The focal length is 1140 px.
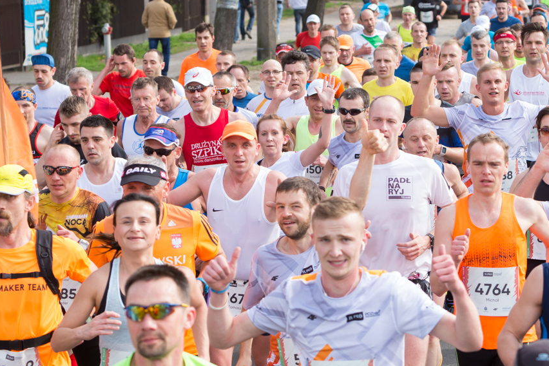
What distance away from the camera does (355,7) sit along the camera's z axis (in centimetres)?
4653

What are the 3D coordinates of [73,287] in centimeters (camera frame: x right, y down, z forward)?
(-106, 55, 613)

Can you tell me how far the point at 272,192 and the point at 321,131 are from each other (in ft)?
5.51

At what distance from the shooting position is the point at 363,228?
449 cm

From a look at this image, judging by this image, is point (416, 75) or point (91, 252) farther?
point (416, 75)

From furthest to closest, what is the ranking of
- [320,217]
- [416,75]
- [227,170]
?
1. [416,75]
2. [227,170]
3. [320,217]

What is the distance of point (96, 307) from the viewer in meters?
5.17

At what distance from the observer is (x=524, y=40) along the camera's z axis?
1000cm

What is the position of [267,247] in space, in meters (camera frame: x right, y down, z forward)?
(-0.03, 0.33, 5.93)

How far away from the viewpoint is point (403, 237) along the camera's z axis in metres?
6.60

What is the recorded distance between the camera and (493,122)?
8.53 m

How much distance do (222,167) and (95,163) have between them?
0.87 m

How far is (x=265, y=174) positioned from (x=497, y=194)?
1.53 meters

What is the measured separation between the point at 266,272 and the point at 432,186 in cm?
139

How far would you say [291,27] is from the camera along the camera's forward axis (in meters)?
36.2

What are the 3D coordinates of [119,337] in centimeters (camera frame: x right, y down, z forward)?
(-71, 71, 531)

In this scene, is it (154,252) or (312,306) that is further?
(154,252)

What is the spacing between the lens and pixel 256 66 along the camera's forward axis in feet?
83.2

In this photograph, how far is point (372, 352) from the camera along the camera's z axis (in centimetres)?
448

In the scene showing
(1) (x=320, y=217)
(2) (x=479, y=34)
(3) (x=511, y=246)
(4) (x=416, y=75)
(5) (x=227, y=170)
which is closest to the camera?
(1) (x=320, y=217)

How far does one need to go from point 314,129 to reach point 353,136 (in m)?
1.08

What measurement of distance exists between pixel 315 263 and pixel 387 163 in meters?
1.24

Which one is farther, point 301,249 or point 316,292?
point 301,249
